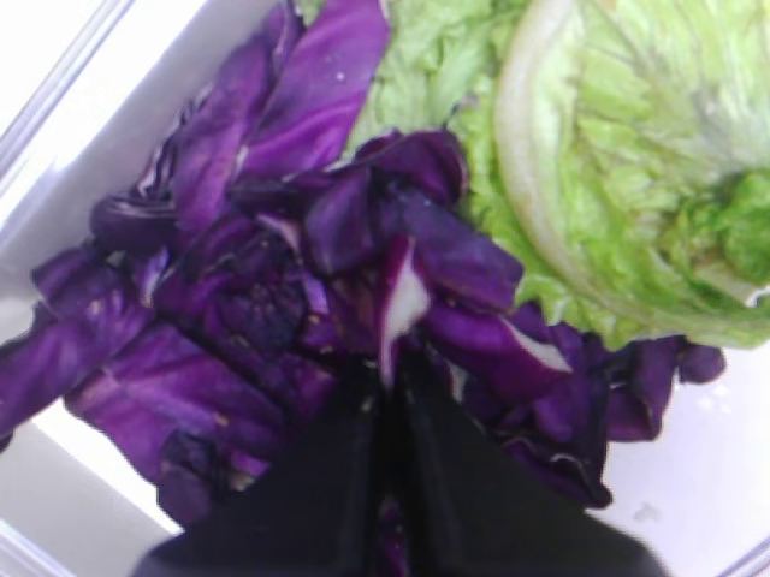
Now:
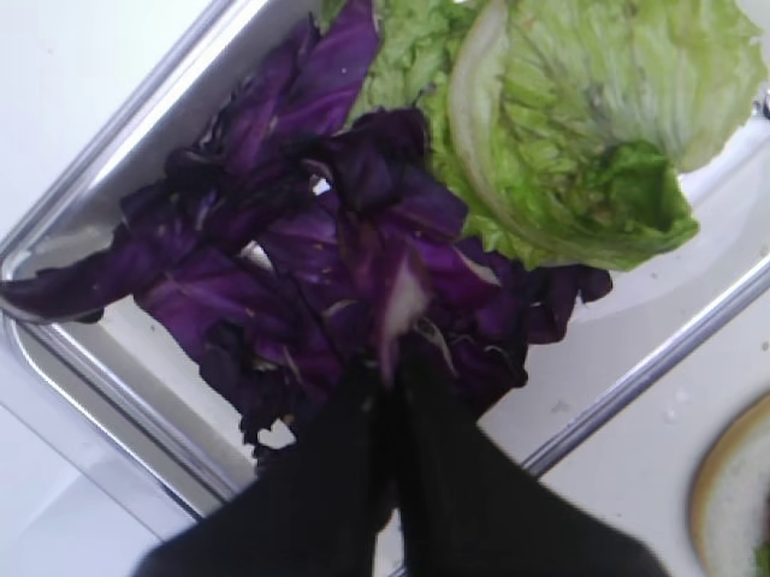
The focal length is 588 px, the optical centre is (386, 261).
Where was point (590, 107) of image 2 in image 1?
[700, 118]
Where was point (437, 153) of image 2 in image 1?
[480, 195]
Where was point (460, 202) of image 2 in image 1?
[511, 259]
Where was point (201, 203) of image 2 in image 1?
[148, 268]
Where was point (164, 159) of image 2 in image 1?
[88, 213]
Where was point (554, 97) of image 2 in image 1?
[647, 106]
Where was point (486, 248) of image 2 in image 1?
[549, 319]
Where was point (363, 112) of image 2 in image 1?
[370, 135]
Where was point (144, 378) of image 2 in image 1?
[94, 488]
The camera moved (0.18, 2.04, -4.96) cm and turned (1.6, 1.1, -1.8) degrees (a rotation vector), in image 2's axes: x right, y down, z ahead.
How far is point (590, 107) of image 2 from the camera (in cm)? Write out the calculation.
Same point in image 1: (700, 118)
Lens distortion: small
Without the rotation = (700, 118) rotated by (-1.6, -1.1, 1.8) degrees = (688, 146)
Disparity in x = 688 - 590 = 98 px
Pixels from centre = 688 - 386 = 302 px
Depth = (focal length · move right - pixels from centre · move ahead) / disparity = (588 · 0.18 - 302 · (-4.96)) / 98 = (105.84 - (-1497.92)) / 98 = 1603.76 / 98 = 16.4 cm
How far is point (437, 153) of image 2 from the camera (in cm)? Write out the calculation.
Same point in image 1: (480, 195)
Lens distortion: small
Without the rotation = (480, 195) rotated by (-1.6, -1.1, 1.8) degrees = (470, 215)
Disparity in y = 215 - 153 = 62 px
Pixels from centre = 215 - 261 = -46 px
Depth = (focal length · move down - pixels from centre · move ahead) / disparity = (588 · 2.04 - (-46) · (-4.96)) / 62 = (1199.52 - 228.16) / 62 = 971.36 / 62 = 15.7 cm
